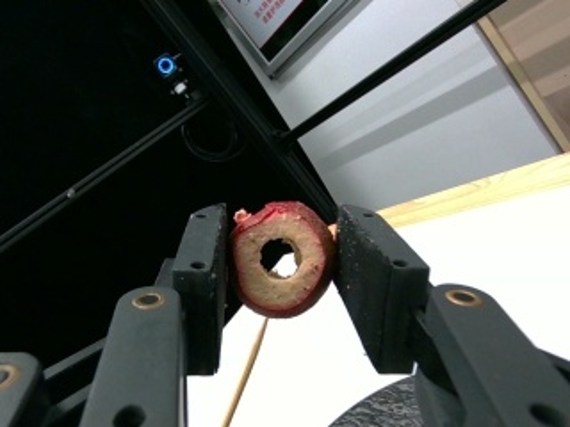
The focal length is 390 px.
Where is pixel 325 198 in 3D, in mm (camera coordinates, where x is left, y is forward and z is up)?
(-166, 1679, 65)

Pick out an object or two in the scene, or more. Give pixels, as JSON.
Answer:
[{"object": "red fruit ring", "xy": [282, 260]}]

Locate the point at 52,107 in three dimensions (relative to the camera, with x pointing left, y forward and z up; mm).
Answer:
(801, 1258, 366)

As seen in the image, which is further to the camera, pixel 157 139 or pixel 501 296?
pixel 157 139

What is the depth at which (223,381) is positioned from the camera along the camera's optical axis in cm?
42.5

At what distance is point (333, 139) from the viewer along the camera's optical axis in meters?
1.806

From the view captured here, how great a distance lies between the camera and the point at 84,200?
124.9 cm

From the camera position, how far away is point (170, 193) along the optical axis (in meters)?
1.441

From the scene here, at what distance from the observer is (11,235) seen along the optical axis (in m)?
1.091

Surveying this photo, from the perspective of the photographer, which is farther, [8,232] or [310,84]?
[310,84]

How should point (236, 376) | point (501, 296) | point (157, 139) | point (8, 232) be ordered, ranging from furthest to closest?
point (157, 139), point (8, 232), point (236, 376), point (501, 296)

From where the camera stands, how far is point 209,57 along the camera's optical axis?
151.4 cm

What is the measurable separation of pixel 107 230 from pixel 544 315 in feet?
4.223

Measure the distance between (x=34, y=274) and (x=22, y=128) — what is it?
0.481 m

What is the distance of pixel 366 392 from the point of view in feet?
0.915

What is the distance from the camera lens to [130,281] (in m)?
1.296

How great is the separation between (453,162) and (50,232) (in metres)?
1.466

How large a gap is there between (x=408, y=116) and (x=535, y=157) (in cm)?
44.3
